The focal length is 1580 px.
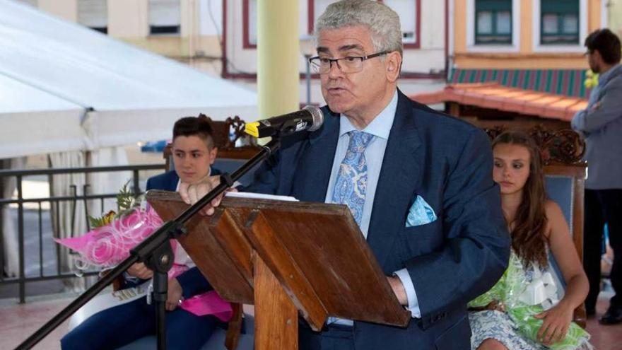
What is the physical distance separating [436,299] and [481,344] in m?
1.84

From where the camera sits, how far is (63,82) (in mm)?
11914

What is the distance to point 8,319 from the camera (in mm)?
9639

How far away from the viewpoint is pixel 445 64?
36.6 metres

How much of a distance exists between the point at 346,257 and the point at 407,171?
1.87 ft

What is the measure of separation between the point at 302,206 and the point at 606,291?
24.4ft

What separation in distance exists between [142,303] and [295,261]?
8.77 ft

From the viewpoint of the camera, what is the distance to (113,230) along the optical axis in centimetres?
590

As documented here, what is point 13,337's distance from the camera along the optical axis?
893 centimetres

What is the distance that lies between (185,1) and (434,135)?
33.5m

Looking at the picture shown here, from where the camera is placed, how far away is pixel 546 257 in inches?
223

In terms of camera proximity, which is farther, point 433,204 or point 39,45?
point 39,45

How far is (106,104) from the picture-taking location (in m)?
11.6

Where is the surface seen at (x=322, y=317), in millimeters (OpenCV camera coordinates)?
(28, 338, 3753)

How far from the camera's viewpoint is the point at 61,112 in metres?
10.9

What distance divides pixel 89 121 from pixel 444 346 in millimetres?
7525

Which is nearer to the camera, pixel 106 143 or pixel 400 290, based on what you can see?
pixel 400 290

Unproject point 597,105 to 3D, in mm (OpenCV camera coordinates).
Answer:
(1606, -388, 8846)

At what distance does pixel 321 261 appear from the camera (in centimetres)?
351

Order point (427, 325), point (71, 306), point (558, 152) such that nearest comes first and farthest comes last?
1. point (71, 306)
2. point (427, 325)
3. point (558, 152)

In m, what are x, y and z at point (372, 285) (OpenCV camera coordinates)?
(0.13, 0.24, 3.48)

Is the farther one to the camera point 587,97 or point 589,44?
point 587,97

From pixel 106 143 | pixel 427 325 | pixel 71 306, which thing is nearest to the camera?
pixel 71 306
